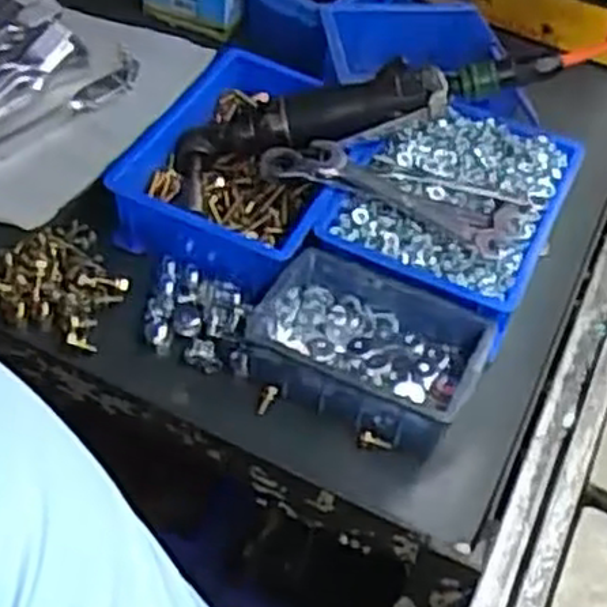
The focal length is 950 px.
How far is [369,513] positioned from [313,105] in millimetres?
310

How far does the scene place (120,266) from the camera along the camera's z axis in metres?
0.696

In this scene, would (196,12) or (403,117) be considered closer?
(403,117)

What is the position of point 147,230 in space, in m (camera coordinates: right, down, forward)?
(-0.115, -0.054, 0.697)

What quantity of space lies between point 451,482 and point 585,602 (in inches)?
4.06

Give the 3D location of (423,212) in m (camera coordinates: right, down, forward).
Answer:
(0.084, -0.063, 0.662)

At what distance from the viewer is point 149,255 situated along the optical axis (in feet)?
2.303

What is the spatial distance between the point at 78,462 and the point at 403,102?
489 mm

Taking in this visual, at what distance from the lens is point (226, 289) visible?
2.196ft

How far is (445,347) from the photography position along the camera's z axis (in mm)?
648

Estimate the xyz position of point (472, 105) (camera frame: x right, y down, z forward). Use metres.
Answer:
(0.136, -0.159, 0.758)

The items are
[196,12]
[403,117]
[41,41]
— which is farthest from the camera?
[196,12]

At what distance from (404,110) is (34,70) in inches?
12.54

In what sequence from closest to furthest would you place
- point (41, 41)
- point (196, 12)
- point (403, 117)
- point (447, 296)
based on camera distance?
point (447, 296) → point (403, 117) → point (41, 41) → point (196, 12)

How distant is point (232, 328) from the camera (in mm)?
659

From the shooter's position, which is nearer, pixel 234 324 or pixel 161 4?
pixel 234 324

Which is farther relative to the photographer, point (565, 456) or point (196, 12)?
point (196, 12)

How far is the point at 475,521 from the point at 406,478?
50 mm

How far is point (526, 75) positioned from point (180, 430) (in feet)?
1.203

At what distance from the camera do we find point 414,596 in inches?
24.24

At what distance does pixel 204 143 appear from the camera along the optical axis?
72.6 cm

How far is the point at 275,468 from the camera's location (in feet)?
1.960

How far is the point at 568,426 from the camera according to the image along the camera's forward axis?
0.663 m
